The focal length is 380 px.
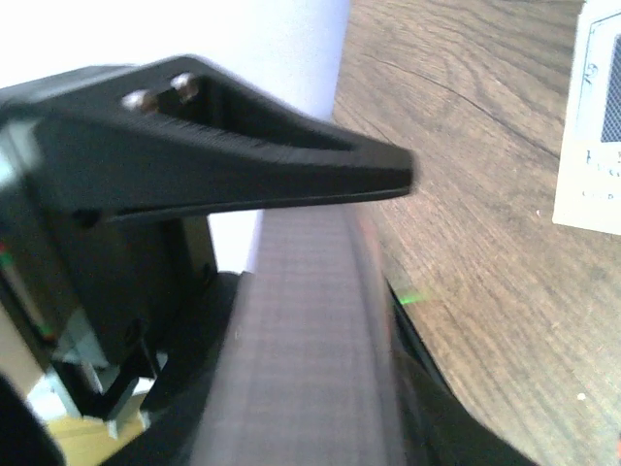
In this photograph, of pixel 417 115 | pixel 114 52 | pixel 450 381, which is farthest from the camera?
pixel 114 52

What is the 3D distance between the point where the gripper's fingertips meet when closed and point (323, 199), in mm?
44

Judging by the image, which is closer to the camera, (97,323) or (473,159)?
(97,323)

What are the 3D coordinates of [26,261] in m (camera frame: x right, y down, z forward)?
(-0.063, 0.006, 0.084)

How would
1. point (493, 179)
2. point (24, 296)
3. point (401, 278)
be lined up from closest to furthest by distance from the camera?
point (24, 296)
point (493, 179)
point (401, 278)

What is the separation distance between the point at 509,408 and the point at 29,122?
0.269 m

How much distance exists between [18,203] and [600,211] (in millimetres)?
193

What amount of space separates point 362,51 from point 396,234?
0.203 m

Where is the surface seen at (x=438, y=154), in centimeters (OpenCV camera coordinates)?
(9.8, -5.9, 28.6)

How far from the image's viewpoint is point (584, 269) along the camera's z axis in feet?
0.590

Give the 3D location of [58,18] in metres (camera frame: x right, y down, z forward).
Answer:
(-0.284, -0.243, 0.426)

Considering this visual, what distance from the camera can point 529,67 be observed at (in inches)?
8.02

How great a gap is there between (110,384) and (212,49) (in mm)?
469

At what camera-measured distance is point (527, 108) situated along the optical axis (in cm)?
20.6

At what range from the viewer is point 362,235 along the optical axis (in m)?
0.077

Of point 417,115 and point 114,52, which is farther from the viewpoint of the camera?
point 114,52

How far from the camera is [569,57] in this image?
7.17 inches

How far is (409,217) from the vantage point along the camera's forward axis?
329mm

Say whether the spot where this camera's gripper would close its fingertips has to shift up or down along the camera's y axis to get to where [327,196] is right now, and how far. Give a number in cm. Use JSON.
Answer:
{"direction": "up", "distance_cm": 4.2}

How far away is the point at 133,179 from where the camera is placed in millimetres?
71

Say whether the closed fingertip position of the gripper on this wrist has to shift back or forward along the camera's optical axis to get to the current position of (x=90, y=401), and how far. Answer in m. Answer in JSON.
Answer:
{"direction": "forward", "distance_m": 0.017}

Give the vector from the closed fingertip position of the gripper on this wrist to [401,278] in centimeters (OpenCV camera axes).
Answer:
(8.4, 0.7, 25.4)

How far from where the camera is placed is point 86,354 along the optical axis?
0.097 m

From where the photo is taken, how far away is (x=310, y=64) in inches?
20.38

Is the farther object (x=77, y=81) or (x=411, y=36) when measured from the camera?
(x=411, y=36)

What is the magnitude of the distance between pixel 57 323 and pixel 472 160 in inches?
9.61

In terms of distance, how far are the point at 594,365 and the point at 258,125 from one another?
19.1cm
